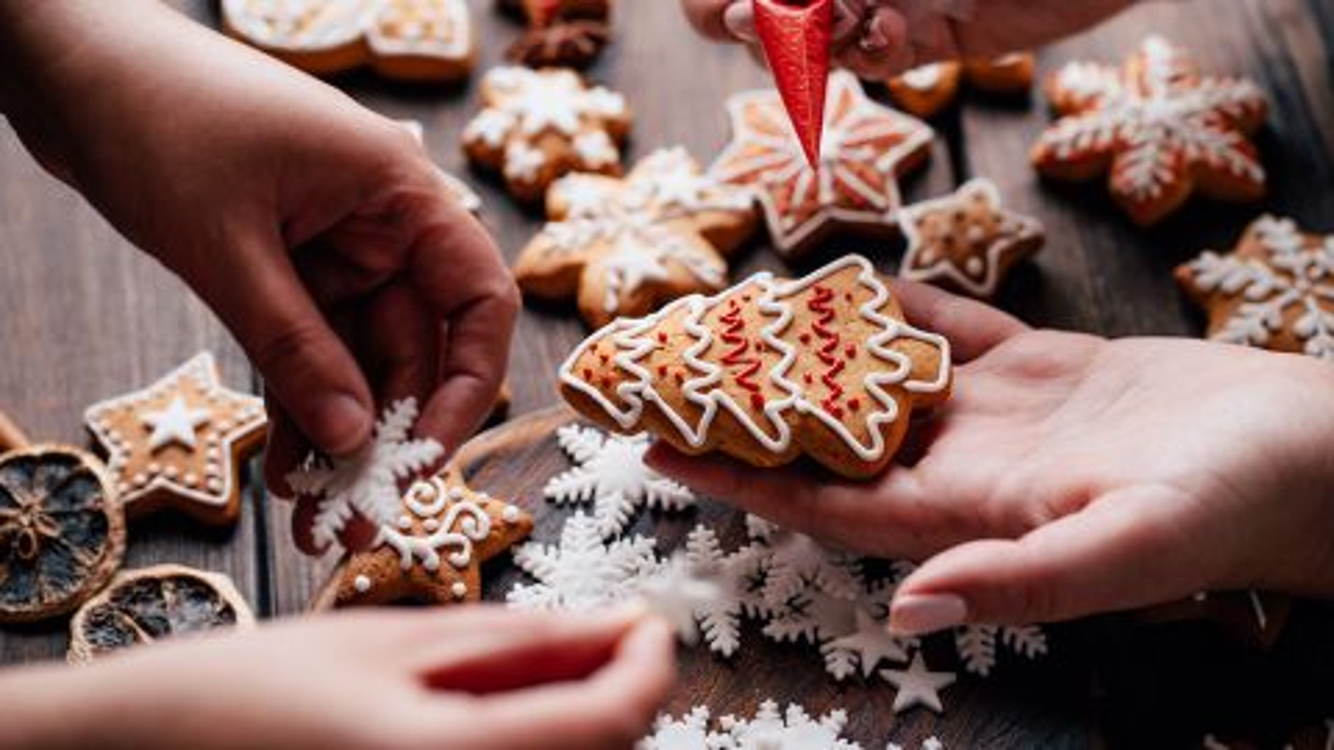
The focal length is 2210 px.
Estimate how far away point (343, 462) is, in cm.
54.7
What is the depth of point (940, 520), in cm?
57.4
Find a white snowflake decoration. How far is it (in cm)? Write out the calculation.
Location: (365, 476)
Endpoints: (312, 526), (415, 420)
Span in pixels = √((415 − 312)² + (526 − 420)²) = 148 px
Physical span ≈ 3.6 cm
Distance = focal length × physical span ÷ span in pixels = 2210 × 3.6 ÷ 148 = 53.8 cm
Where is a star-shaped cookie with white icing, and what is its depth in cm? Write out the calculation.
Location: (635, 237)
Endpoints: (515, 273), (751, 204)
Span in pixels = √((751 − 515)² + (273 − 204)²) = 246 px
Physical span ≈ 7.4 cm
Distance = focal length × physical span ÷ span in pixels = 2210 × 7.4 ÷ 246 = 66.5 cm
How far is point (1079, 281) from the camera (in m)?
0.68
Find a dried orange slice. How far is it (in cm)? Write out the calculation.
Location: (157, 609)
Endpoints: (70, 629), (240, 593)
Span in pixels = √((240 − 70)² + (629 − 593)²) = 174 px
Physical span ≈ 4.7 cm
Distance = focal length × physical span ÷ span in pixels = 2210 × 4.7 ÷ 174 = 59.7 cm
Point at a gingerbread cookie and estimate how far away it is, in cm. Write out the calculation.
Location: (768, 370)
Endpoints: (560, 379), (949, 365)
Span in pixels = √((949 − 560)² + (379 − 365)²) = 389 px
Physical span ≈ 10.3 cm
Distance = focal length × physical span ÷ span in pixels = 2210 × 10.3 ÷ 389 = 58.5 cm
